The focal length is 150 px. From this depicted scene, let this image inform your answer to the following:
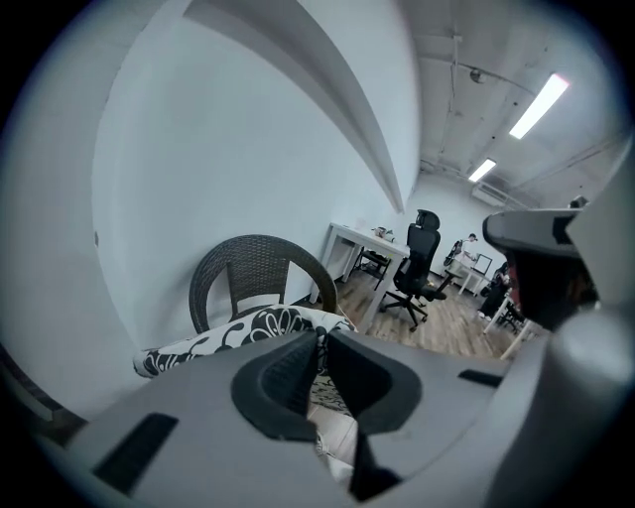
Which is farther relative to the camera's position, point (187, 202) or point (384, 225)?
point (384, 225)

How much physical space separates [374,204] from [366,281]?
1.133 m

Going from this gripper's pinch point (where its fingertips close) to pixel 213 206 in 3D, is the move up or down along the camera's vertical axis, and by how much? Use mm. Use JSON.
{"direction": "up", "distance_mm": 219}

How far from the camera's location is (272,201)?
635 mm

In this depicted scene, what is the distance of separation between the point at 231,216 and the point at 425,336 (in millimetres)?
1993

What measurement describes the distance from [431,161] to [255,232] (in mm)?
4988

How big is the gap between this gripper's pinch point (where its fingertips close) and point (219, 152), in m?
0.566

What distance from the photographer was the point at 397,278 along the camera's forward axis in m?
1.555

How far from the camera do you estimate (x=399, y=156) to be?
1406 mm

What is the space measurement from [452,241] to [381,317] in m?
4.158

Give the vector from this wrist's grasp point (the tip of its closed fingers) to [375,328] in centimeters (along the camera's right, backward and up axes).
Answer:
(52.5, -118.8, -65.3)

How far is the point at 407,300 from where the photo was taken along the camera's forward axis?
1.623m

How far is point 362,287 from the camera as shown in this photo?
2.001m

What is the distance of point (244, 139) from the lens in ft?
1.340

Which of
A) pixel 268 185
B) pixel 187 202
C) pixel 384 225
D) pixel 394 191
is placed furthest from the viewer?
pixel 384 225

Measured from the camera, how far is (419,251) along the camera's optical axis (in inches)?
53.90

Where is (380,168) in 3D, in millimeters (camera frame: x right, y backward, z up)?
(701, -1517, 1007)

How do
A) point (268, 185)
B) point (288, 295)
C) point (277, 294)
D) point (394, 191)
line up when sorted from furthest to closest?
1. point (394, 191)
2. point (288, 295)
3. point (277, 294)
4. point (268, 185)

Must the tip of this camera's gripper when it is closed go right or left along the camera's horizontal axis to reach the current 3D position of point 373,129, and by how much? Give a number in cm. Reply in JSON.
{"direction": "right", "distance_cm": 36.7}

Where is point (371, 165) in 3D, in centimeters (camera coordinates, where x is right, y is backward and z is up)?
(51.5, -131.5, 89.7)

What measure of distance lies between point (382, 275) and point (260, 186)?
7.656ft

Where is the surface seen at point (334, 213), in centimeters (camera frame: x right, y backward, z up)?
(11.8, -113.8, 32.3)

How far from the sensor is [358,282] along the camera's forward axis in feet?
6.940

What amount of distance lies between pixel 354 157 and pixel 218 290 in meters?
1.234

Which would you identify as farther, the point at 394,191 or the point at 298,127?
the point at 394,191

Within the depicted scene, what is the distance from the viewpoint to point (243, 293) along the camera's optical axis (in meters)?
0.584

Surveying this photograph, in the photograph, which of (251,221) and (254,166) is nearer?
(254,166)
